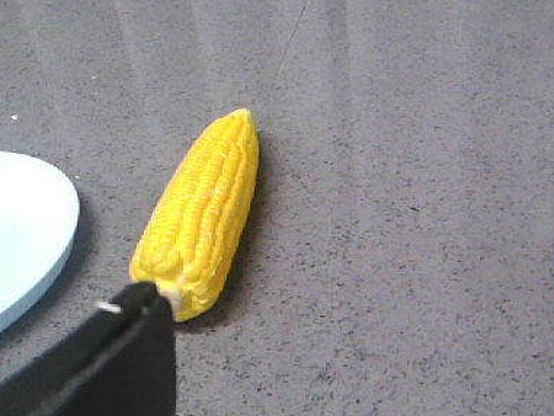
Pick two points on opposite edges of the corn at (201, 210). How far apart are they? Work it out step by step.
Actual size ≈ 4.6 cm
Endpoints: (165, 193), (241, 229)
Size in pixels = √((241 - 165)² + (229 - 193)²) = 84 px
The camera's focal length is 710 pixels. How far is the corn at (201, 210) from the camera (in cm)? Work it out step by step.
Distance = focal length · actual size / size in pixels = 710 · 4.6 / 84 = 38.9 cm
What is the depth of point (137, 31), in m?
0.682
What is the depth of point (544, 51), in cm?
62.0
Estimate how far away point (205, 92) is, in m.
0.581
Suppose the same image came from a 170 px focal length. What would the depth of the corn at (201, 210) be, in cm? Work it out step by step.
Distance = focal length · actual size / size in pixels = 170 · 4.6 / 84 = 9.3 cm
